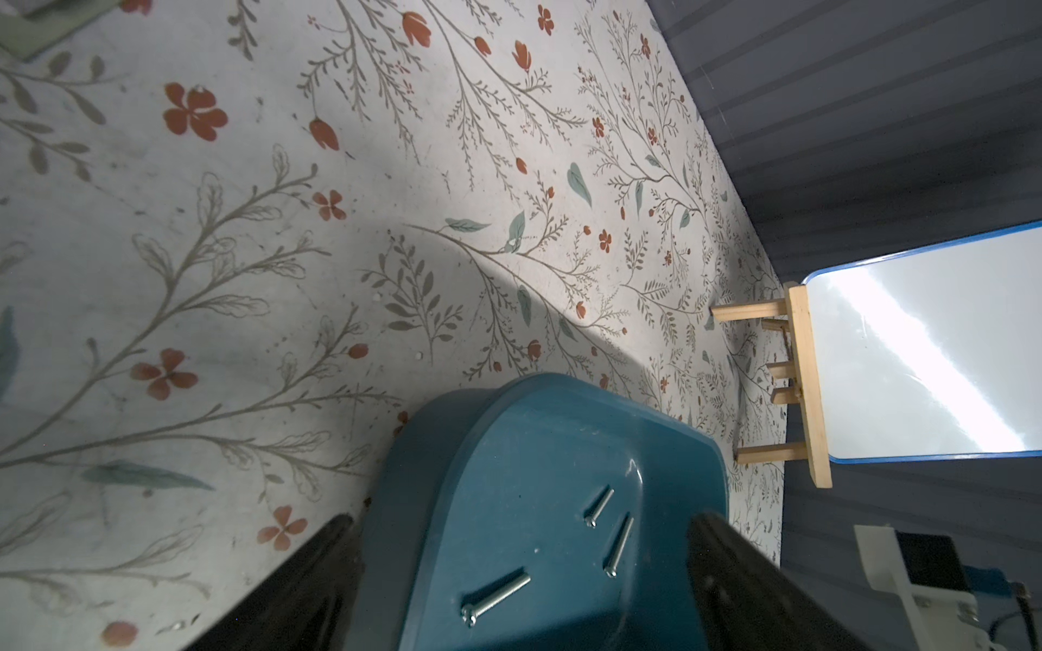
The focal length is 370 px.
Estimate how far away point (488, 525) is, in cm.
18.4
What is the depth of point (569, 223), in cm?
24.7
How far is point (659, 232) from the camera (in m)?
0.336
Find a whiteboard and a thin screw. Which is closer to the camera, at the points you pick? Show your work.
Whiteboard: at (924, 319), depth ≈ 34.0 cm
Thin screw: at (472, 611), depth ≈ 17.2 cm
Compare the depths: 17.2 < 34.0
Closer to the camera: thin screw
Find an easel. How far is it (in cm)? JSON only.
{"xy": [798, 371], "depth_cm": 38.2}
